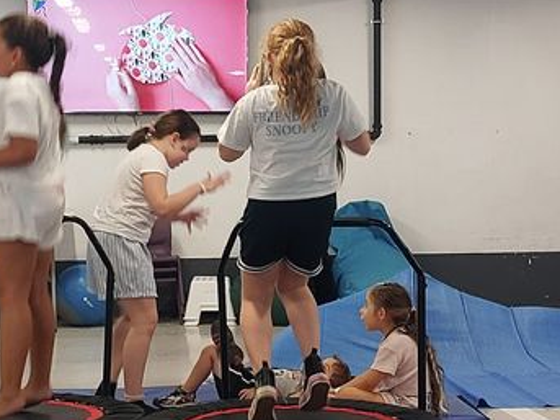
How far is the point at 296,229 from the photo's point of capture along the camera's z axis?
4.78 m

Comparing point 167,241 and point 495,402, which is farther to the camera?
point 167,241

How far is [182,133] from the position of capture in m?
5.26

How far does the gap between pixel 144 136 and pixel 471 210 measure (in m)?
5.00

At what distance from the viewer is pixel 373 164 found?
9831mm

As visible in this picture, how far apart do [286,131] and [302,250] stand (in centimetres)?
46

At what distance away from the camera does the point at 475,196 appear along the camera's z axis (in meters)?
9.95

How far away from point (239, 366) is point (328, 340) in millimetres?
1852

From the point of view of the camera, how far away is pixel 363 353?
274 inches

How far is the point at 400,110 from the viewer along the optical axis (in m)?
9.84

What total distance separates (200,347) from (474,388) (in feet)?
7.19

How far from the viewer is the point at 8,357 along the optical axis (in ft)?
14.1

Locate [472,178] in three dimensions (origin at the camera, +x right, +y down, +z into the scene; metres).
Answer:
(1.50, -0.24, 9.95)

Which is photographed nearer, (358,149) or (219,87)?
(358,149)

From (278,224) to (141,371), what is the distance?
3.67 ft

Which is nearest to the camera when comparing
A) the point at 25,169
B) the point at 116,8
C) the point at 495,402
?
the point at 25,169

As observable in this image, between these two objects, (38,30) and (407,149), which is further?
(407,149)

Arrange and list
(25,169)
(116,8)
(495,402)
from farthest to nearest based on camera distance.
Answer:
1. (116,8)
2. (495,402)
3. (25,169)

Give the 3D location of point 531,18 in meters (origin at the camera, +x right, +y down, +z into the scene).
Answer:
(1.95, -1.48, 9.98)

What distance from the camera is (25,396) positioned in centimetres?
449

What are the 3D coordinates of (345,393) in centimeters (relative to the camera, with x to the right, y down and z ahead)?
(26, 74, 510)

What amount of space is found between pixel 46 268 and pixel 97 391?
1.42 metres

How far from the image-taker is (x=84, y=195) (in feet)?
31.0
